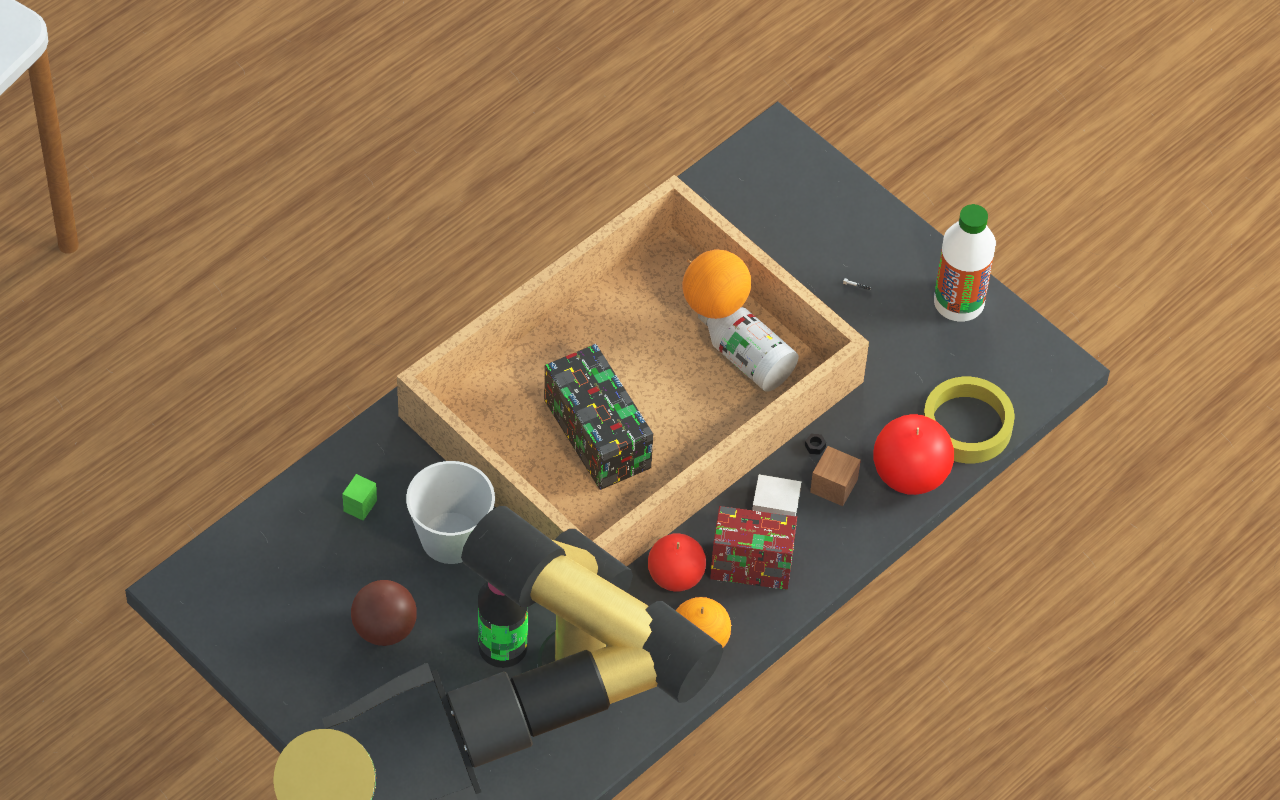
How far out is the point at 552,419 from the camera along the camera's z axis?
152.38 inches

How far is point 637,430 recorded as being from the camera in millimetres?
3784

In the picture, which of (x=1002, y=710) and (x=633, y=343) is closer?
(x=633, y=343)

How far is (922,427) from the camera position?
3789 millimetres

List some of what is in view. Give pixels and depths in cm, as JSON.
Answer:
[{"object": "block", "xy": [835, 476], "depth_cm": 379.8}, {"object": "bottle", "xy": [752, 348], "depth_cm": 386.9}]

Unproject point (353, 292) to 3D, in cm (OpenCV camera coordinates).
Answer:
(-39.5, -14.8, 502.3)

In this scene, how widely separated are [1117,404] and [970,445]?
115.3cm

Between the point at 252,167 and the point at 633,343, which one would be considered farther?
the point at 252,167

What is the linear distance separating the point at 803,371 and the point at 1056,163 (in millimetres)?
1373

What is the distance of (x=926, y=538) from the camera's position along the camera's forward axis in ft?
15.826

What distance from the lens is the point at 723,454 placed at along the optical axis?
12.353 feet

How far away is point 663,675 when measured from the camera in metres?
3.331

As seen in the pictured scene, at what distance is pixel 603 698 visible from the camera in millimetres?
3330

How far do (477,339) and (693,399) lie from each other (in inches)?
9.46

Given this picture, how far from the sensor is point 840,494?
12.491ft

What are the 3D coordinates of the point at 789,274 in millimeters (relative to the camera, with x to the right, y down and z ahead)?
(160, -134, 3898)

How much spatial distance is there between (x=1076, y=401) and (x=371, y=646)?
81.1 cm

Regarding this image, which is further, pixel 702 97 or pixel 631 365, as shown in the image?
pixel 702 97
